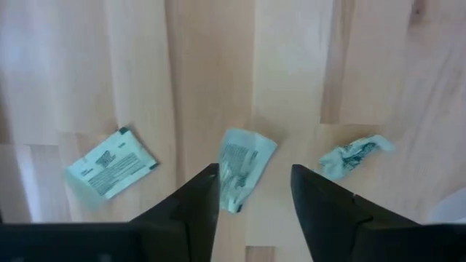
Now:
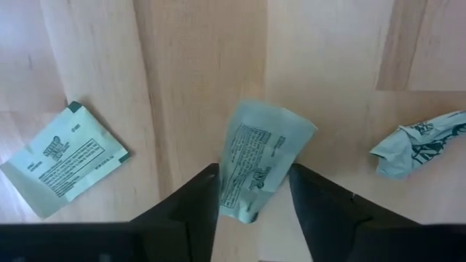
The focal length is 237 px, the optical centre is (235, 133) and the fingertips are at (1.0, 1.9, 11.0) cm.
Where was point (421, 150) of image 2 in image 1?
[349, 161]
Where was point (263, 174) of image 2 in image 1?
[244, 177]
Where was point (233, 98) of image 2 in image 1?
[228, 126]
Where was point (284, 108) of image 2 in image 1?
[257, 132]
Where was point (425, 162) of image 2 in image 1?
[352, 169]
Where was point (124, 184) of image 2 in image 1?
[150, 186]
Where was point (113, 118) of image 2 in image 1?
[149, 138]
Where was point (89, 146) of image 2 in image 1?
[129, 158]
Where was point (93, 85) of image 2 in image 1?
[137, 115]
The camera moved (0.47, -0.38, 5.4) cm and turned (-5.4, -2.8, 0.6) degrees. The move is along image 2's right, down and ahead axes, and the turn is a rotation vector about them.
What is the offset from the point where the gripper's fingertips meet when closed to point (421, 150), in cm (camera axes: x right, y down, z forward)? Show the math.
Match in image 1: (349, 161)
Lens distortion: small
Without the rotation = (349, 161) rotated by (5.4, 2.8, -0.6) degrees = (363, 138)
Parallax in x = 363 - 421 = -58 px
Pixels from centre = 363 - 235 = 128 px
Depth = (focal length × move right - pixels from centre × move ahead) / parallax = (237 × 0.47 - 128 × 5.4) / (-58) = (111.39 - 691.2) / (-58) = -579.81 / (-58) = 10.0 cm
Right of the camera ≈ 8.0 cm
Down from the camera ≈ 0.7 cm
From the fingertips = (right, down, depth) - fingertips = (8.0, 0.7, 10.0) - (1.0, 1.9, 11.0) = (7.0, -1.2, -1.0) cm
Would closing now pinch that exact spot? no
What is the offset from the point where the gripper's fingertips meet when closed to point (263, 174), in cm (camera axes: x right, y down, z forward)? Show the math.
Match in image 1: (244, 177)
Lens distortion: small
Without the rotation = (244, 177) rotated by (5.4, 2.8, -0.6) degrees = (256, 154)
Parallax in y = 154 - 174 = -20 px
Pixels from centre = 154 - 133 = 21 px
Depth = (focal length × move down - pixels from centre × move ahead) / parallax = (237 × (-0.38) - 21 × 5.4) / (-20) = (-90.06 - 113.4) / (-20) = -203.46 / (-20) = 10.2 cm
Right of the camera = (x - centre x) × depth / focal length = (263 - 235) × 10.2 / 237 = 1.2 cm
Down from the camera = (y - centre y) × depth / focal length = (174 - 133) × 10.2 / 237 = 1.8 cm
From the fingertips = (right, down, depth) - fingertips = (1.2, 1.8, 10.2) - (1.0, 1.9, 11.0) = (0.2, -0.1, -0.8) cm
Would closing now pinch that exact spot? yes
